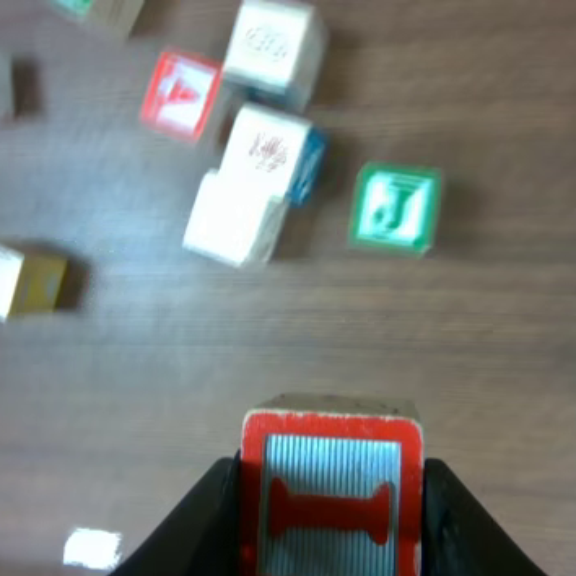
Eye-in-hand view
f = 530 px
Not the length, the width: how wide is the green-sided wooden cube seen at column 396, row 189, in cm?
My estimate is 3 cm.
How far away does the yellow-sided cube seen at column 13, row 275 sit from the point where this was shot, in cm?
I'd say 24 cm.
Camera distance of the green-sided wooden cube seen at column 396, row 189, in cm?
Around 20 cm.
